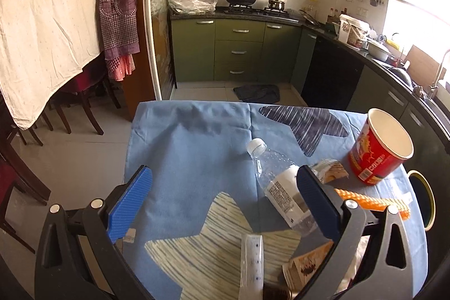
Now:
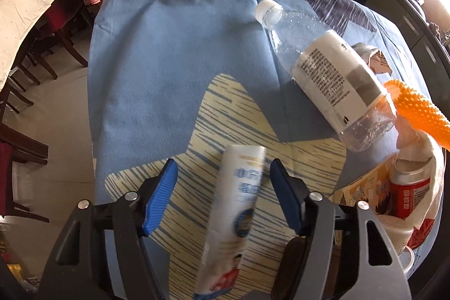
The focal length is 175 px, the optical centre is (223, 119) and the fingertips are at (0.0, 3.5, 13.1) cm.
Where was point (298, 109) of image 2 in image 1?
[267, 213]
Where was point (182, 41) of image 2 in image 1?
[198, 164]
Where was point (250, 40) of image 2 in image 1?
[242, 167]
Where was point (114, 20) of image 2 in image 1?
[148, 131]
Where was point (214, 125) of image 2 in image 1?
[216, 222]
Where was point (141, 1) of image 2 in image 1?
[169, 121]
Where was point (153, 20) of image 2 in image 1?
[178, 142]
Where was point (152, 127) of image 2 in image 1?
[179, 219]
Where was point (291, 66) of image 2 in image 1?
[264, 188]
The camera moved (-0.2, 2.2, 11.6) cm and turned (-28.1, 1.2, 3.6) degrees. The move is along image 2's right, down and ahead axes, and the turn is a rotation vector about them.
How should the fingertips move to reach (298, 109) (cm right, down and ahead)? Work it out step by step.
Same point in image 1: (267, 213)
Lens distortion: too large to triangulate
Depth ~ 14.6 cm
Right of the camera ~ 6.7 cm
Down from the camera ~ -0.8 cm
From the fingertips = (right, down, depth) - fingertips = (6.7, -0.8, 14.6) - (0.0, 3.5, 13.1) = (6.7, -4.3, 1.5) cm
Between the fingers? no
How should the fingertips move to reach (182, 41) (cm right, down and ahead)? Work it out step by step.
Same point in image 1: (198, 164)
Lens distortion: too large to triangulate
Depth ~ 17.1 cm
Right of the camera ~ -4.5 cm
Down from the camera ~ -8.4 cm
From the fingertips = (right, down, depth) - fingertips = (-4.5, -8.4, 17.1) - (0.0, 3.5, 13.1) = (-4.5, -11.9, 4.0) cm
Between the fingers? no
